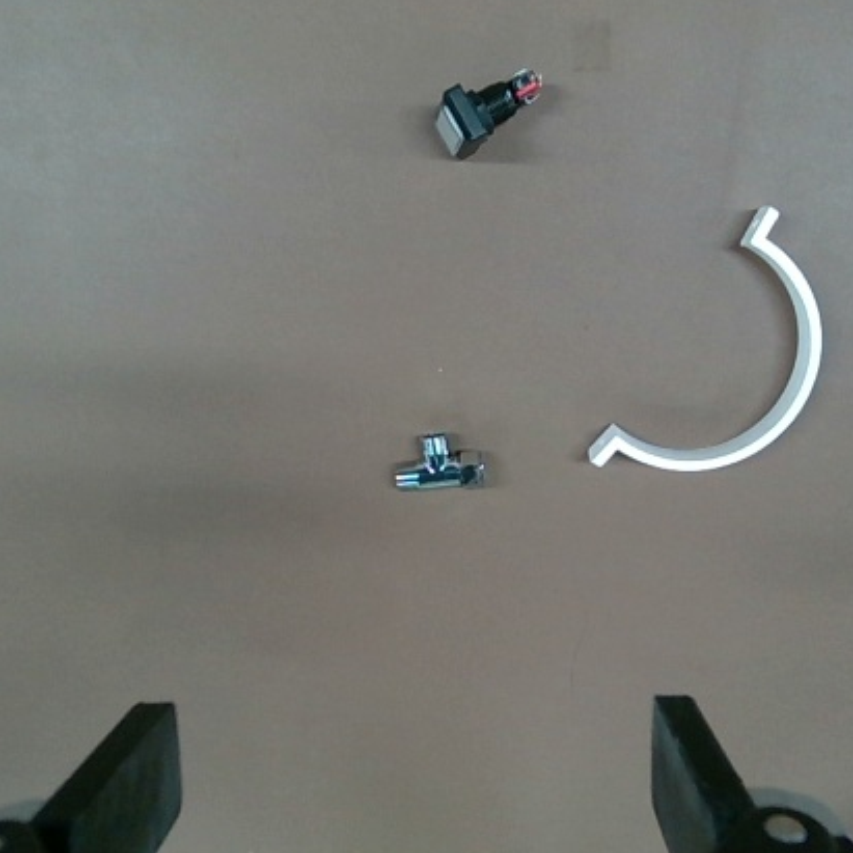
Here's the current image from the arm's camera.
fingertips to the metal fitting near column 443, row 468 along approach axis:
0.37 metres
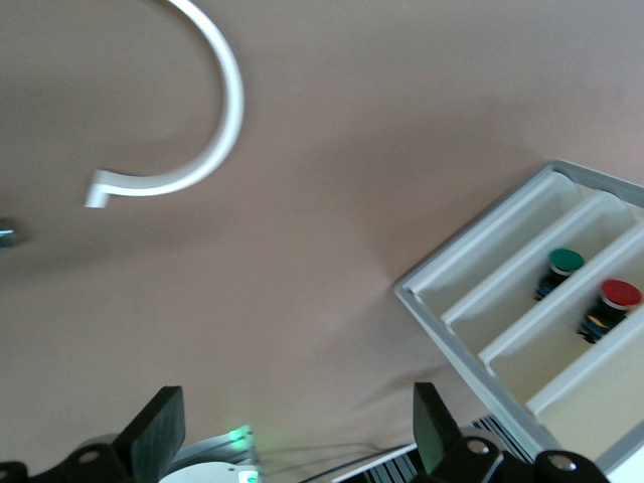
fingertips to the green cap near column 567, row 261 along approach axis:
0.30 metres
